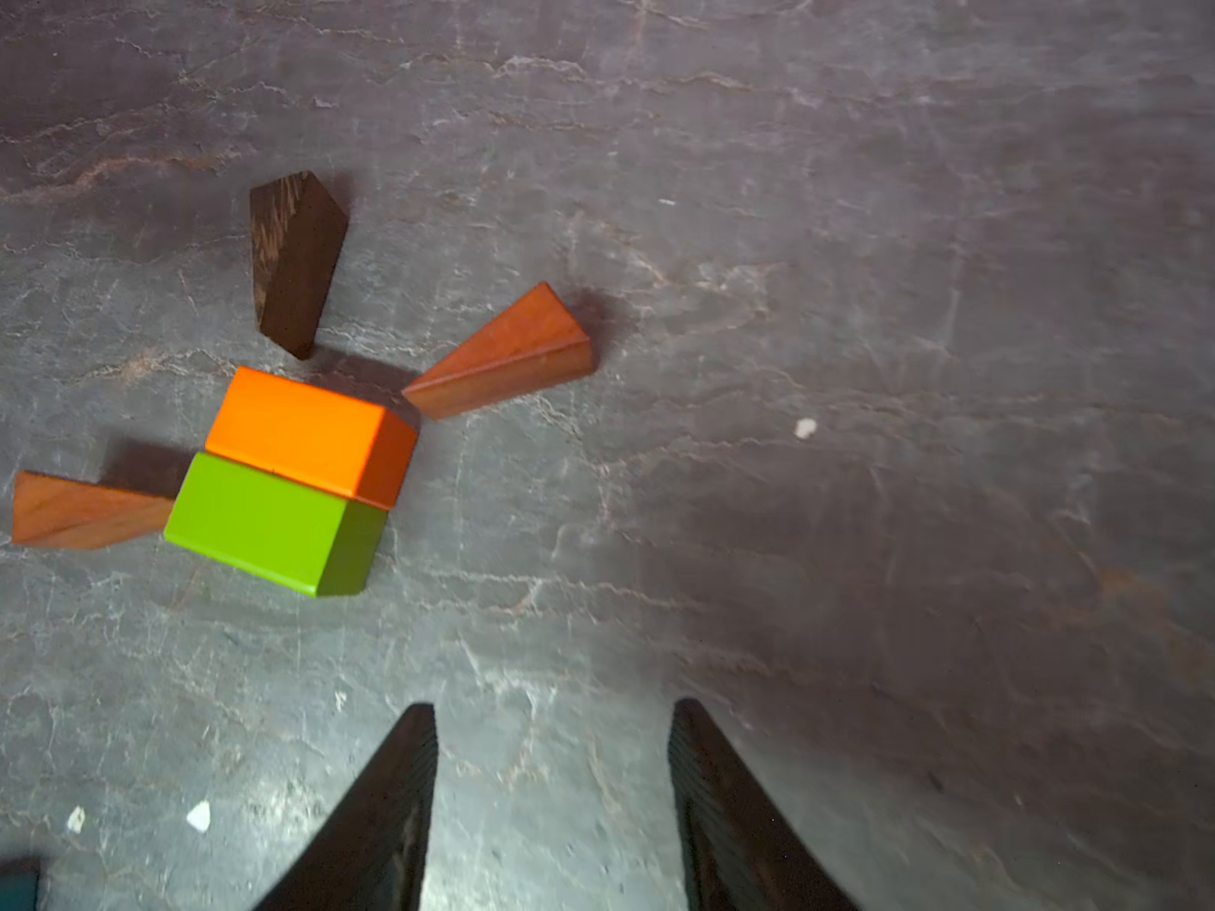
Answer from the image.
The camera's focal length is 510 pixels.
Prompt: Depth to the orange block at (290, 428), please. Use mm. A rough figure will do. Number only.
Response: 172

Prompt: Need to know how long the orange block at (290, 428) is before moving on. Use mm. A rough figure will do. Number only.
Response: 65

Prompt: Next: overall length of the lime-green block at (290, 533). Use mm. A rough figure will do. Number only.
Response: 67

